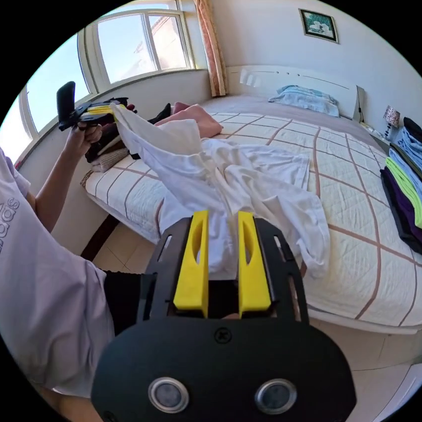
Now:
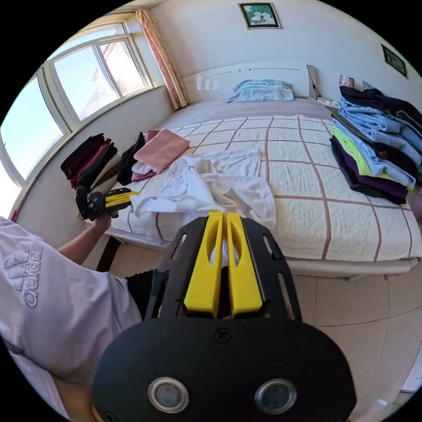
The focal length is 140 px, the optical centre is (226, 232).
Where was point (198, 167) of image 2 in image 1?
[230, 156]
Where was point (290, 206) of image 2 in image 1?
[343, 244]
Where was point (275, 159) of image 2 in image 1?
[326, 174]
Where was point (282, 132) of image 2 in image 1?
[331, 146]
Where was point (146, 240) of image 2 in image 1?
[141, 232]
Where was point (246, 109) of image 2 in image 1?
[289, 112]
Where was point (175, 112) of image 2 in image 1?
[212, 99]
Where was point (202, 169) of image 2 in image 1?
[235, 159]
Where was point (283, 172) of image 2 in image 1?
[337, 194]
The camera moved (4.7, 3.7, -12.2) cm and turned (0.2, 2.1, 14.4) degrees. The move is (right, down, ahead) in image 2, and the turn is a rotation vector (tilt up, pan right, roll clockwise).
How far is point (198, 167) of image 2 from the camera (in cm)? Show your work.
Match in image 1: (230, 156)
Lens distortion: too large to triangulate
Depth ≈ 42.6 cm
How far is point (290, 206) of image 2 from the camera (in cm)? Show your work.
Match in image 1: (343, 244)
Lens distortion: too large to triangulate
Depth ≈ 34.0 cm
